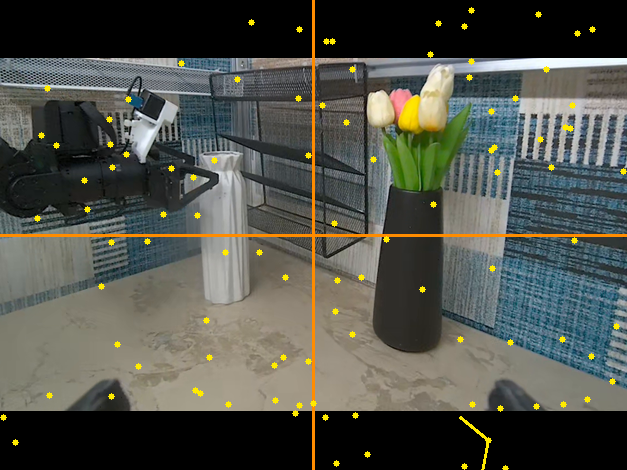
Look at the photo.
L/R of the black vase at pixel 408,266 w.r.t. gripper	Right
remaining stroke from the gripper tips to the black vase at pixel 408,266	35 cm
